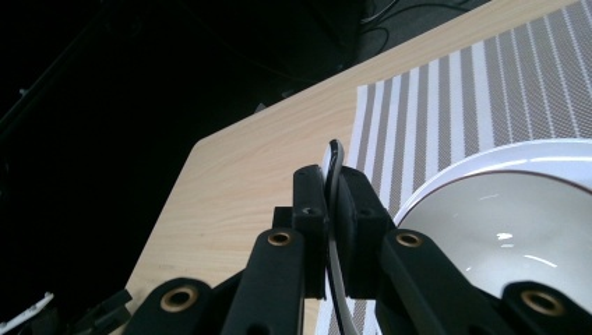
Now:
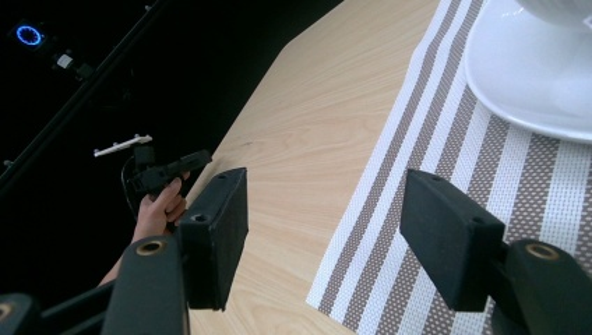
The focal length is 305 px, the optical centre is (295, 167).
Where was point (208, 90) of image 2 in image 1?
[110, 169]
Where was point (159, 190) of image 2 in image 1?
out of view
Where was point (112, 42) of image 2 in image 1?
out of view
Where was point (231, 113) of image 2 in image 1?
[139, 190]
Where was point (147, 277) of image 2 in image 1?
on the gripper
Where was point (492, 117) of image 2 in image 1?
out of view
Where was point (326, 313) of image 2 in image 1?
out of view
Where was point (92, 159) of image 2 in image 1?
out of view
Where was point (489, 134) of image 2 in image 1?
out of view
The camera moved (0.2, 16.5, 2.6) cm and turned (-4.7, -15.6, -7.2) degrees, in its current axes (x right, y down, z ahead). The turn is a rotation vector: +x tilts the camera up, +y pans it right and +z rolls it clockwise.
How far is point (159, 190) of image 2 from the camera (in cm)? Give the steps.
In image 1: out of view, so can't triangulate
Depth ≈ 48.1 cm
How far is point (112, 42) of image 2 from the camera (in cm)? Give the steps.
In image 1: out of view, so can't triangulate
Depth ≈ 106.4 cm
